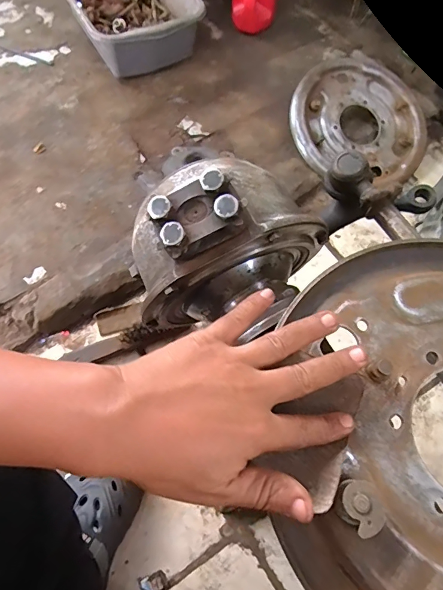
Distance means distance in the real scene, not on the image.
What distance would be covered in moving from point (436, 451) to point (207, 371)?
0.546m

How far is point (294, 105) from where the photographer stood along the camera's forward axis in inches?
31.82

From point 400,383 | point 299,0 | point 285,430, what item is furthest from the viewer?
point 299,0

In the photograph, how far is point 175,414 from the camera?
0.215 metres

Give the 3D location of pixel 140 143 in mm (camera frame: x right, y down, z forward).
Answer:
(-167, -313, 846)

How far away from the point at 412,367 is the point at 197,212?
7.82 inches

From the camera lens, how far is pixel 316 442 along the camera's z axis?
263mm

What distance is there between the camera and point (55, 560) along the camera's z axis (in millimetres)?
401

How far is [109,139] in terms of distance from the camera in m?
0.833

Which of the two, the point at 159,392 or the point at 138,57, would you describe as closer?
the point at 159,392

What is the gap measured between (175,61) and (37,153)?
0.365 meters

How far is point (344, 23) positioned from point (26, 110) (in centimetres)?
77.2

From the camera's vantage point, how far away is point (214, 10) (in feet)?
3.242

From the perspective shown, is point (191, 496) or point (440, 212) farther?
point (440, 212)

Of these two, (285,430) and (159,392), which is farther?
(285,430)

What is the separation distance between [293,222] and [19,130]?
0.743 m

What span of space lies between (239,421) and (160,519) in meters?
0.433

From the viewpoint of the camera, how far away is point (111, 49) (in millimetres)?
814

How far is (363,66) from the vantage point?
842mm

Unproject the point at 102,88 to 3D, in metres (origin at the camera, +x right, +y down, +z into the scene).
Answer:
(-0.258, -0.449, 0.885)

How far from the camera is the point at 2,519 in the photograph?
0.319m

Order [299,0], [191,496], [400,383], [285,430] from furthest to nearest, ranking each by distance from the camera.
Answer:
[299,0], [400,383], [285,430], [191,496]

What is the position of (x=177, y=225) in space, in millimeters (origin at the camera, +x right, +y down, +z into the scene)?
(-32, -51, 301)
